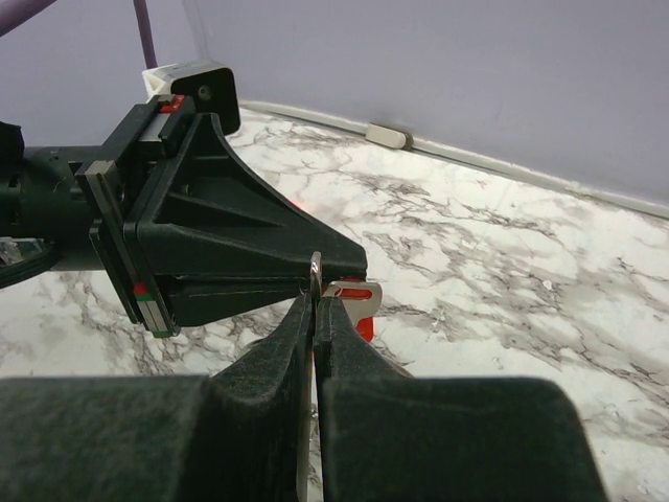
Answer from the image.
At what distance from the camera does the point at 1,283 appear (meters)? Maybe 0.158 m.
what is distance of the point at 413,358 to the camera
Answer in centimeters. Its depth is about 35.0 cm.
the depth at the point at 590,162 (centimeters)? The point at 590,162 sits about 47.4 cm away.
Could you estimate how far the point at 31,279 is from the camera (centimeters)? The depth is 45.5 cm.
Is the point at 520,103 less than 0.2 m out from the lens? Nope
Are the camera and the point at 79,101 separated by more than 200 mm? Yep
